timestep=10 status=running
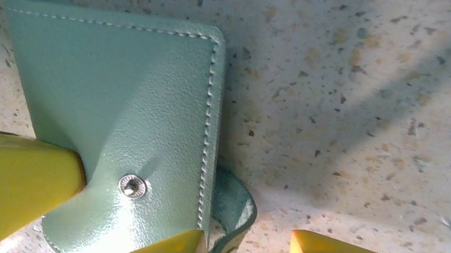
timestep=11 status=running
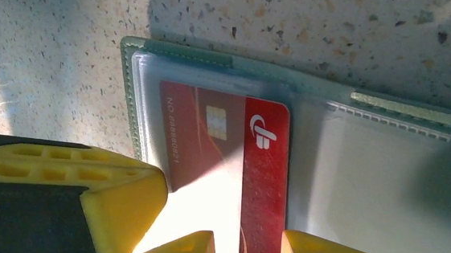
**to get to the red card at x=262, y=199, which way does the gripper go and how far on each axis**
0.005 metres to the right; 0.004 metres up; 0.016 metres forward

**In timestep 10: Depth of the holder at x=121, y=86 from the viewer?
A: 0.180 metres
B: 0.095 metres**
B

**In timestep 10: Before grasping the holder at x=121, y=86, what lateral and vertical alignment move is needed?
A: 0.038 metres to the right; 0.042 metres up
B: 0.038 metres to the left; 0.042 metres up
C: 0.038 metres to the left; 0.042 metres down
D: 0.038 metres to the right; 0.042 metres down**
B

